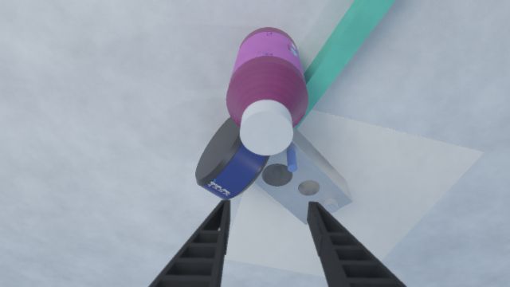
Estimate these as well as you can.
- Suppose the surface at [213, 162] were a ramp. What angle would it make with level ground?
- 90 deg
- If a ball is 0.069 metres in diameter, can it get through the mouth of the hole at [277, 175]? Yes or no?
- no
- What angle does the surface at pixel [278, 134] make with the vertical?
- 90 deg
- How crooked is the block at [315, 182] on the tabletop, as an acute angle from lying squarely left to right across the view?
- 48 deg
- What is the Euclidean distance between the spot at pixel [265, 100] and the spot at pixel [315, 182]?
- 0.187 metres
